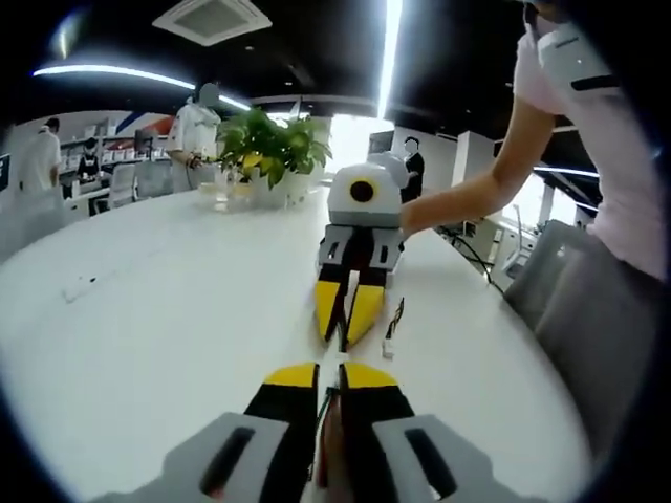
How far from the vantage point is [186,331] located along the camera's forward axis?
0.15 m

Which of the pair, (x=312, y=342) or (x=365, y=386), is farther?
(x=312, y=342)

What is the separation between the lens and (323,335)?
15.8 cm

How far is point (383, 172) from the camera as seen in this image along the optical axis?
0.660 ft

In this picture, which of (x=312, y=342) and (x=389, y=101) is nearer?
(x=312, y=342)

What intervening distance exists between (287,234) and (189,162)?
1066mm

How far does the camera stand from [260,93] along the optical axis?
160.53 inches

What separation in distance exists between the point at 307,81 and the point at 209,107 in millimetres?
3658

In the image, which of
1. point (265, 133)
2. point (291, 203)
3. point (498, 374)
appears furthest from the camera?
point (291, 203)

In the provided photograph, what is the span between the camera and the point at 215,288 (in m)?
0.22

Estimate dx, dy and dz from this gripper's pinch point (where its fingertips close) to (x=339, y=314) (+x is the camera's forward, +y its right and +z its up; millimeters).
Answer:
(58, 7, 4)

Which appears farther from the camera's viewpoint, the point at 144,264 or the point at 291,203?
the point at 291,203

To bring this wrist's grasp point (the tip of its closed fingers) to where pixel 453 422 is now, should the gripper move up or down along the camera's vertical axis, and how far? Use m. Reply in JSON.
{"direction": "down", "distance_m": 0.060}

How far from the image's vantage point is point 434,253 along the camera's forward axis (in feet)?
1.50

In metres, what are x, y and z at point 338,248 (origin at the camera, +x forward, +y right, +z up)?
(0.216, 0.004, 0.010)

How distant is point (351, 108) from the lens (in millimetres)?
4565

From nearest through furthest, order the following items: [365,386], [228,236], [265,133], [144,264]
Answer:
[365,386]
[144,264]
[228,236]
[265,133]

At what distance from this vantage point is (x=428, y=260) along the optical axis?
401 mm

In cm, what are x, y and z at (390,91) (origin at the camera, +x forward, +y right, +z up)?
(333.1, 111.9, 331.0)

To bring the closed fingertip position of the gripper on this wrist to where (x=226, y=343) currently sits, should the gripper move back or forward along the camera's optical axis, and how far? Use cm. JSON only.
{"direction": "forward", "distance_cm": 2.8}

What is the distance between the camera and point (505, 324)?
0.22m

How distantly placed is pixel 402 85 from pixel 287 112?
313.4cm

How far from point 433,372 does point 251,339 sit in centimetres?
15.1

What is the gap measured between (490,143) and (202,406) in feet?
18.99

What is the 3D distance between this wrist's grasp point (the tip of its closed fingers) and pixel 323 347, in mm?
49

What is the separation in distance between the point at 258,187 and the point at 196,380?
1.923 feet

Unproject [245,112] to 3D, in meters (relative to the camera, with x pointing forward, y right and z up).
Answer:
(0.559, -0.285, 0.475)
